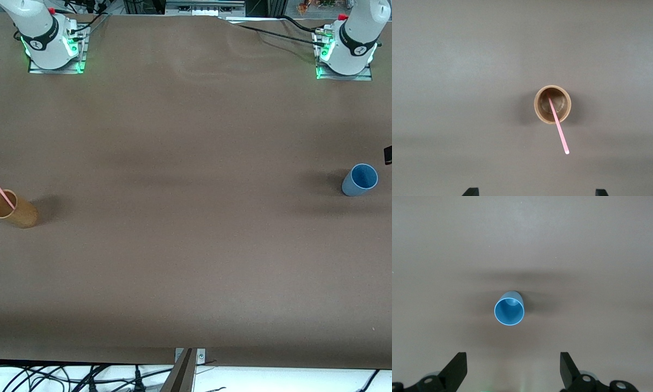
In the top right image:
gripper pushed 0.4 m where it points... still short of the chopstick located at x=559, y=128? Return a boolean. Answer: false
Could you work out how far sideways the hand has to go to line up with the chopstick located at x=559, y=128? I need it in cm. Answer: 2.7 cm right
